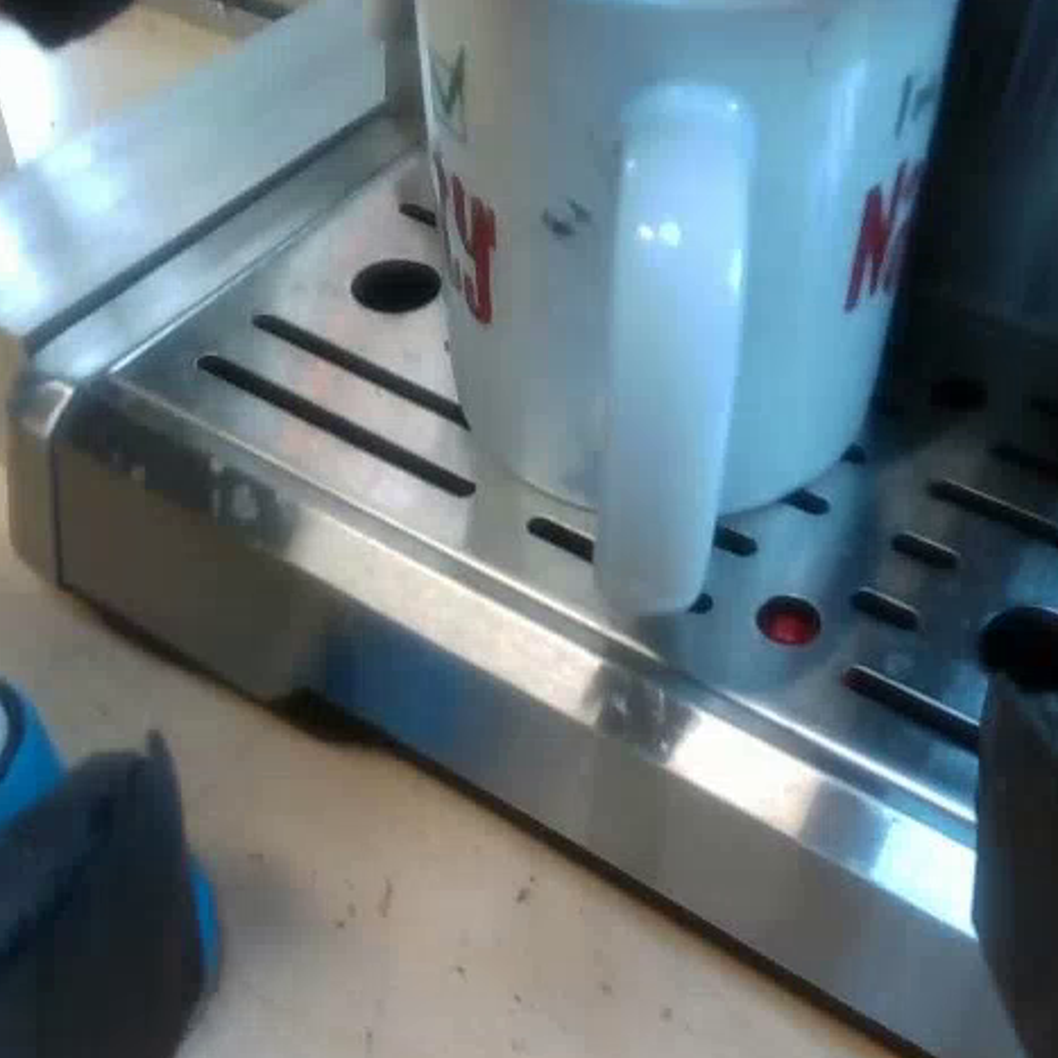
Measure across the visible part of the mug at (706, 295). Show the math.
Actual span ≈ 7.3 cm
Edge pixels: (447, 295), (891, 295)
Span in the image = 891 − 447 = 444 px
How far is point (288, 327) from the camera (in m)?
0.283
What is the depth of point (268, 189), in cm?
33.6
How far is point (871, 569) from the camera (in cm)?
23.3
